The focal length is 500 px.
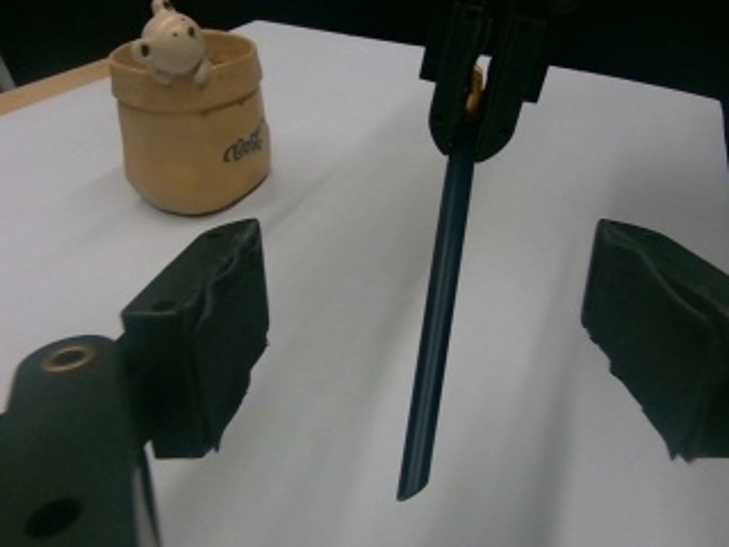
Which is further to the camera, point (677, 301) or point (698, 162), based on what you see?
point (698, 162)

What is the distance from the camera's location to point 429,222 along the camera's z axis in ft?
0.92

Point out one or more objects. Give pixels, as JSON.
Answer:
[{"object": "pencil", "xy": [436, 308]}]

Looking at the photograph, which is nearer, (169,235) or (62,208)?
(169,235)

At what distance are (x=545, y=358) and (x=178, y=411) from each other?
0.17 meters

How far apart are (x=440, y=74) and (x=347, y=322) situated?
0.394 feet

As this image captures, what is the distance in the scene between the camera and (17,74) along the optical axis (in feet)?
6.21

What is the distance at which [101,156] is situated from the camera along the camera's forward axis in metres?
0.34

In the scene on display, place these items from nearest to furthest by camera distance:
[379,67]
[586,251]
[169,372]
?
[169,372]
[586,251]
[379,67]

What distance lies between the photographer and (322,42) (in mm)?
549

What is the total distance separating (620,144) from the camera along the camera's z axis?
0.36 m

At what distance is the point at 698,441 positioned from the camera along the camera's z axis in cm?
7.7

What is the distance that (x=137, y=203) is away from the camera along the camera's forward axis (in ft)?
0.98

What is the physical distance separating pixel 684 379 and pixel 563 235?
0.21 meters

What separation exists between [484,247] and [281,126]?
0.20m

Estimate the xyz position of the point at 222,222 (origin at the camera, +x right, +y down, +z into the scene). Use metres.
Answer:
(-0.080, -0.029, 0.283)

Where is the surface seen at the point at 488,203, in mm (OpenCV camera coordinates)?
(75, -42, 296)

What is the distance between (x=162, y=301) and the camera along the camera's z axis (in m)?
0.08
